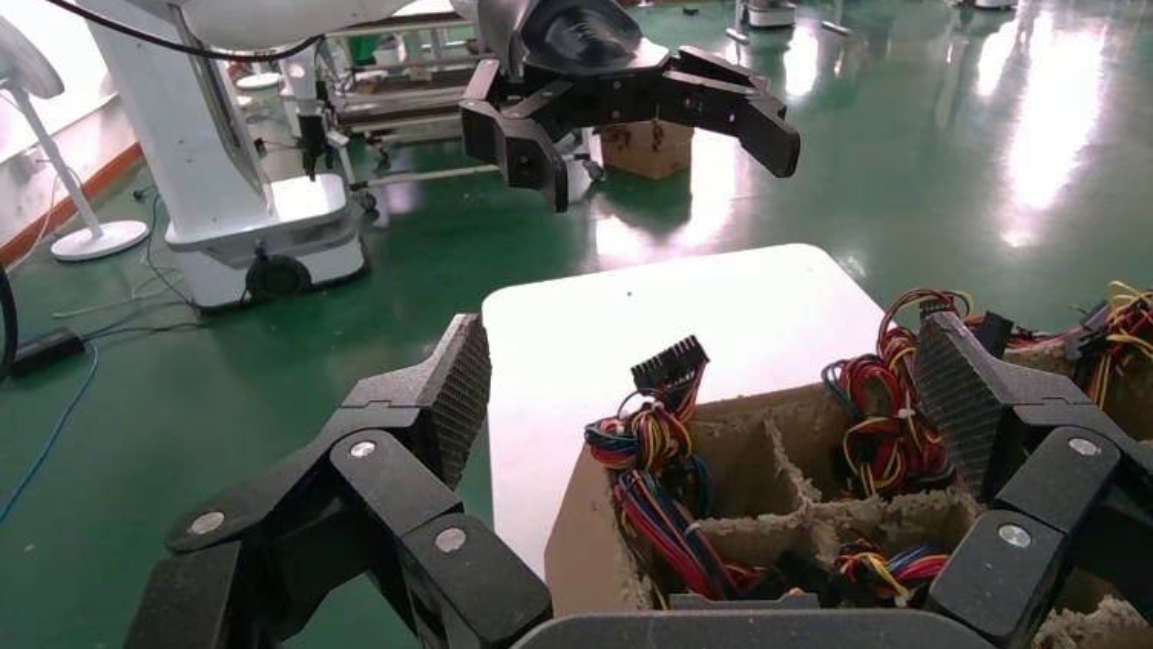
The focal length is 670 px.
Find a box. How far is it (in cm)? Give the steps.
Location: (647, 144)
Opposite edges: (601, 149), (690, 149)
Span in pixels = 690 − 601 = 89 px
Actual span ≈ 39.4 cm
Depth = focal length × actual span / span in pixels = 670 × 39.4 / 89 = 296.6 cm
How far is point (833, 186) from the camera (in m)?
2.69
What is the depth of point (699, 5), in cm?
558.3
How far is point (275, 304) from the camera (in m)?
2.09
